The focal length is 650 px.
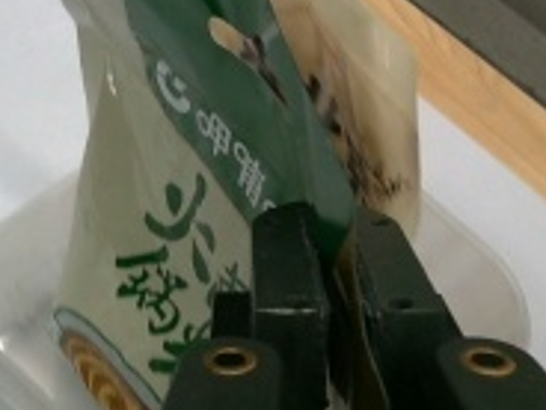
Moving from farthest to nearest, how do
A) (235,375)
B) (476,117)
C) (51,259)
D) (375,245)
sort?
(476,117) > (51,259) > (375,245) > (235,375)

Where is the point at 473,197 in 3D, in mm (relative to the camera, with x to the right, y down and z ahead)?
(104, -4, 337)

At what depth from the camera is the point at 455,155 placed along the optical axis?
34.8 centimetres

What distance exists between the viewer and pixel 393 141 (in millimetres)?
126

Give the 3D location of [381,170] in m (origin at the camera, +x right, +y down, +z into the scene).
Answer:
(0.020, -0.006, 0.120)

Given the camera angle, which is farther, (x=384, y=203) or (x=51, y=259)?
(x=51, y=259)

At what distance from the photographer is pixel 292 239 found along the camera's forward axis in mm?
96

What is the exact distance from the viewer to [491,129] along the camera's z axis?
394mm

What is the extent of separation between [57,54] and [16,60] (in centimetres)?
1.9

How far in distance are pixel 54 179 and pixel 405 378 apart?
0.741ft

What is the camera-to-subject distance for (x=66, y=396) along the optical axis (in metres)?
0.229

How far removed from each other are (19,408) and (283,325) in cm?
18.0

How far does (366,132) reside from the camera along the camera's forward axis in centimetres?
12.2

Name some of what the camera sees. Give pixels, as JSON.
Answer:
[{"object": "pouch", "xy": [209, 203]}]

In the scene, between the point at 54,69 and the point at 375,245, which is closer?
the point at 375,245

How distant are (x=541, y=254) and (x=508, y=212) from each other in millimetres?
27

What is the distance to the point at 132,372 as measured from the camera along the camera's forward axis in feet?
0.595

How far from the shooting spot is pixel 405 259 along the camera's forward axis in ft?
0.296
